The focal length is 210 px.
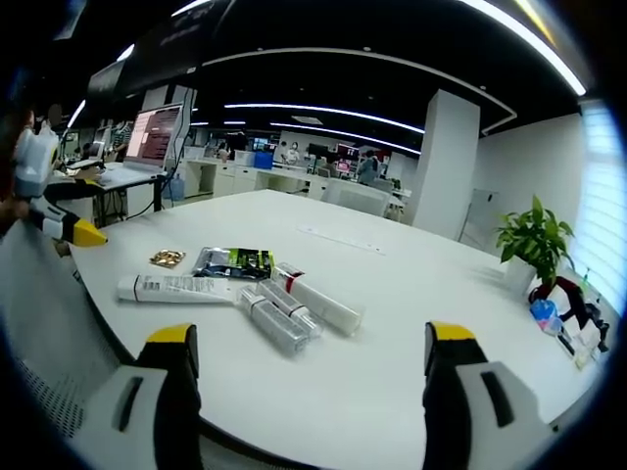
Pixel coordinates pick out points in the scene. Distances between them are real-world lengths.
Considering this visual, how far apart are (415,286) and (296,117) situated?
18.578ft

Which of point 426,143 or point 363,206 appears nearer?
point 363,206

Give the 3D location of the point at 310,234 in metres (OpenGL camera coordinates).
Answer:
(-0.003, 0.000, -0.637)

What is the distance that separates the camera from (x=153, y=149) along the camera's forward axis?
0.497 m

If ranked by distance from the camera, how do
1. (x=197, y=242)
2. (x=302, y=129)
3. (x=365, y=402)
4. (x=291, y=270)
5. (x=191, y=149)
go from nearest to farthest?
1. (x=365, y=402)
2. (x=291, y=270)
3. (x=197, y=242)
4. (x=191, y=149)
5. (x=302, y=129)

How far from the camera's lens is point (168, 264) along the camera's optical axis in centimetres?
31.8

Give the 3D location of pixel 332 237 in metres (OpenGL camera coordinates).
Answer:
(0.067, -0.009, -0.646)

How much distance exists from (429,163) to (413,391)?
2.654 metres

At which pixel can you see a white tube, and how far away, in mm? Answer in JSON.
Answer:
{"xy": [174, 288], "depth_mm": 238}

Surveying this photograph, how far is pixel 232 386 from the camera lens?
0.515 ft

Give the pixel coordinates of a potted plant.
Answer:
[531,245]

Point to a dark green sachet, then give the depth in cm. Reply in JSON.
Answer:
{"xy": [233, 262], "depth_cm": 38.1}

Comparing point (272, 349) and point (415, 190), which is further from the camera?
point (415, 190)

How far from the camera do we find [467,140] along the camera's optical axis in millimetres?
1888

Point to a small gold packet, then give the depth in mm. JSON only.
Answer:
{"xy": [165, 258], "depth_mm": 331}

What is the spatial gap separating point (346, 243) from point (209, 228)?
1.322 feet

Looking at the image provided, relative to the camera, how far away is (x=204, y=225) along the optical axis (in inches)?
21.03

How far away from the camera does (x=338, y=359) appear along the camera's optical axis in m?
0.221

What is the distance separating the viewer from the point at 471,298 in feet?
1.336

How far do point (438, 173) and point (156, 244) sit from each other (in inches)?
109.70

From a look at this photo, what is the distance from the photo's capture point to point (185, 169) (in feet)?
9.823
